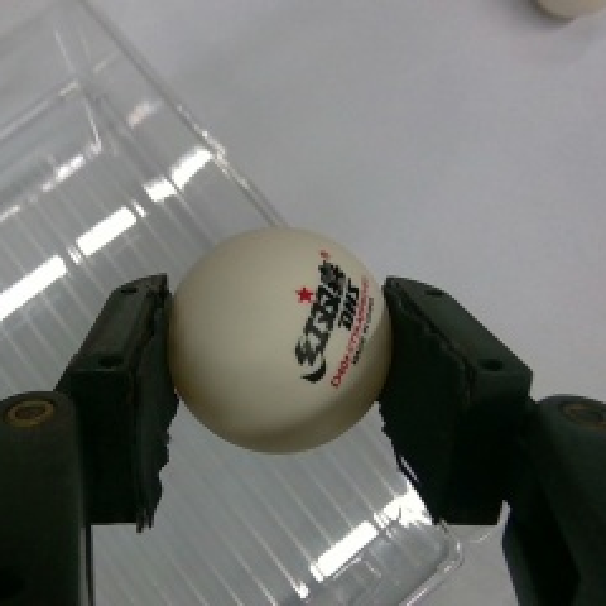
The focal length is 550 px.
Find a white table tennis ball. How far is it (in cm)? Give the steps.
Position in the image: (279, 319)
Edges: (280, 228), (280, 450)
Apparent size = 450 - 228 = 222 px
Actual size ≈ 3.7 cm
Depth = focal length · actual size / apparent size = 550 · 3.7 / 222 = 9.2 cm
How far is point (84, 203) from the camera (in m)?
0.232
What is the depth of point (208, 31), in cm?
24.2
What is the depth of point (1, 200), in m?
0.232
